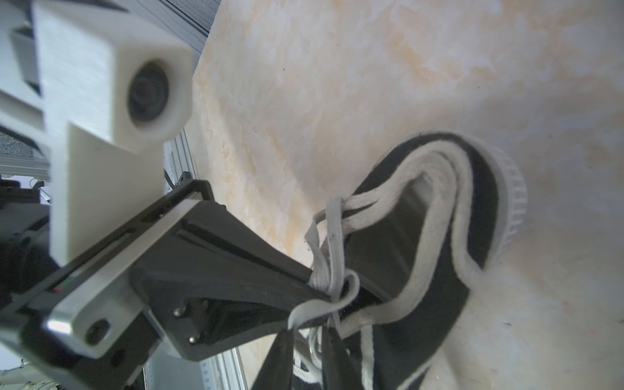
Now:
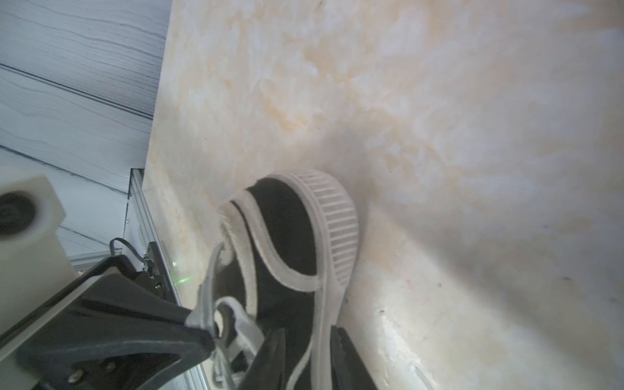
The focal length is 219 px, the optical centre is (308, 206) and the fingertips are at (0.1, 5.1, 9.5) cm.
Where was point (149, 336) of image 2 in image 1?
[271, 287]
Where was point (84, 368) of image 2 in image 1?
[190, 302]
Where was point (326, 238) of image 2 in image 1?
[506, 230]
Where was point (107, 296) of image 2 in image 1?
[215, 227]
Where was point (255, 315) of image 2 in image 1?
[417, 303]
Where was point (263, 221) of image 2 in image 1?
[468, 194]
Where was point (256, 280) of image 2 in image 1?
[436, 265]
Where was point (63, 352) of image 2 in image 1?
[181, 283]
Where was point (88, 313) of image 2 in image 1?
[199, 242]
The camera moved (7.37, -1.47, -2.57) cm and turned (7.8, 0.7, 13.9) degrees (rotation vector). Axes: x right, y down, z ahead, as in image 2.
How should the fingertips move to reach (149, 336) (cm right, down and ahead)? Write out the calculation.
Match in image 1: (271, 287)
Lens distortion: small
Corrected for the turn = (271, 287) rotated by (-7.8, -0.7, -13.9) degrees = (291, 330)
Shift in x = 291 − 149 = 142 px
Pixels from centre = 291 − 308 = -17 px
Depth = (focal length × move right − pixels from centre × move ahead) ÷ shift = (219 × 7.37 − (-17) × (-2.57)) ÷ 142 = (1614.03 − 43.69) ÷ 142 = 1570.34 ÷ 142 = 11.1 cm
Right of the camera ≈ -8.1 cm
Down from the camera ≈ 6.1 cm
From the fingertips = (right, down, depth) − fingertips = (-8.1, 6.1, 11.1) − (0.1, 5.1, 9.5) = (-8.2, 1.0, 1.6) cm
Would the fingertips close on that exact spot? no
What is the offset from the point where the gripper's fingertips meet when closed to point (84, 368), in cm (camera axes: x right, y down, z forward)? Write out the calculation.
Match in image 1: (190, 302)
Lens distortion: small
Corrected for the turn = (190, 302) rotated by (-7.8, -0.7, -13.9) degrees = (209, 370)
Shift in x = 209 − 84 = 125 px
Pixels from centre = 209 − 308 = -99 px
Depth = (focal length × move right − pixels from centre × move ahead) ÷ shift = (219 × 7.37 − (-99) × (-2.57)) ÷ 125 = (1614.03 − 254.43) ÷ 125 = 1359.6 ÷ 125 = 10.9 cm
Right of the camera ≈ -11.2 cm
Down from the camera ≈ 7.5 cm
From the fingertips = (right, down, depth) − fingertips = (-11.2, 7.5, 10.9) − (0.1, 5.1, 9.5) = (-11.3, 2.4, 1.4) cm
Would the fingertips close on that exact spot? no
